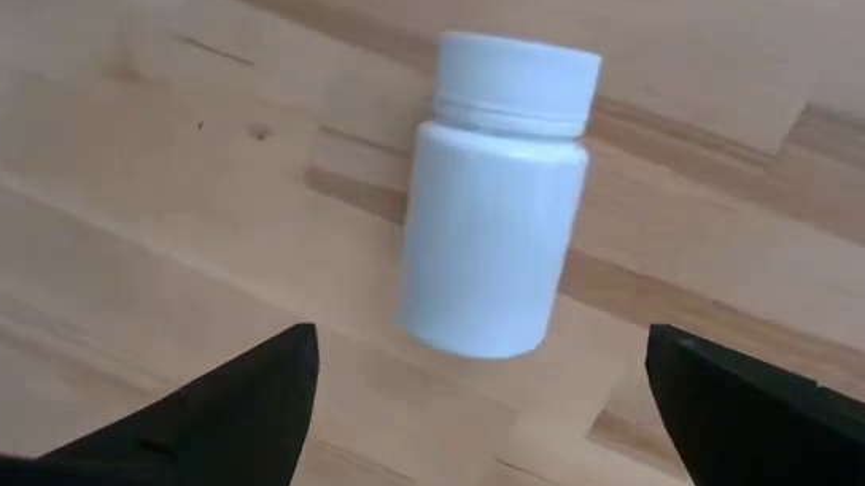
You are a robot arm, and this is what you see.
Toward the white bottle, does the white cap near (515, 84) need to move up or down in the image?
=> down
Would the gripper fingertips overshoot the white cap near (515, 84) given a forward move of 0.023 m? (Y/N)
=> Y
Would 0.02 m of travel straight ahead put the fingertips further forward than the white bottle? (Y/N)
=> Y
